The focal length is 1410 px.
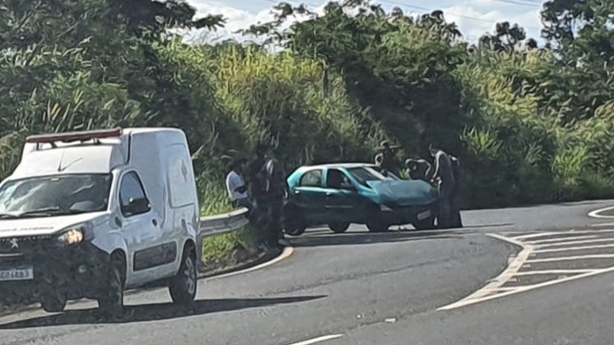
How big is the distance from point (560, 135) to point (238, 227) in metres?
31.3

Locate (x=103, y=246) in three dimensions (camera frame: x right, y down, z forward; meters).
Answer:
(-2.20, 0.80, 15.21)

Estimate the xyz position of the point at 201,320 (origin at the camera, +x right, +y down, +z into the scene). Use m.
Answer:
(-1.08, 1.52, 14.47)

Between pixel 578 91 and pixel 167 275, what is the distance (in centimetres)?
4501

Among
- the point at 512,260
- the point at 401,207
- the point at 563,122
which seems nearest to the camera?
the point at 512,260

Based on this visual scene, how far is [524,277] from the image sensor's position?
58.3ft

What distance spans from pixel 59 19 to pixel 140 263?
2047 centimetres

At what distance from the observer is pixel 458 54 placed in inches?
2000

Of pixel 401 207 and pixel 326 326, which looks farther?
pixel 401 207

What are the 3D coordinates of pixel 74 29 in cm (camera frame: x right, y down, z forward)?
(-582, -358, 3514)

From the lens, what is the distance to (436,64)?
161 ft

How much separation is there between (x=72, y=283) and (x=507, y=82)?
1714 inches

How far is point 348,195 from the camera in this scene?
96.8 feet

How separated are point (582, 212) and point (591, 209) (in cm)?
189

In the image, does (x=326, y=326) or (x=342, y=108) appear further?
(x=342, y=108)

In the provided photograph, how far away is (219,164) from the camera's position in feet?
116

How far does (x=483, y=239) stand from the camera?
2522cm

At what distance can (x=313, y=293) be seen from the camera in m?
16.8

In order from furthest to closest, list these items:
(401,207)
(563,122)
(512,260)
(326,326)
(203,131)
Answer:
1. (563,122)
2. (203,131)
3. (401,207)
4. (512,260)
5. (326,326)

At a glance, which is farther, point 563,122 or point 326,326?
point 563,122

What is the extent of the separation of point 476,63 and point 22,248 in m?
43.3

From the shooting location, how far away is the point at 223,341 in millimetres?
12553

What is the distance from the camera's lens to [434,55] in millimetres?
49094
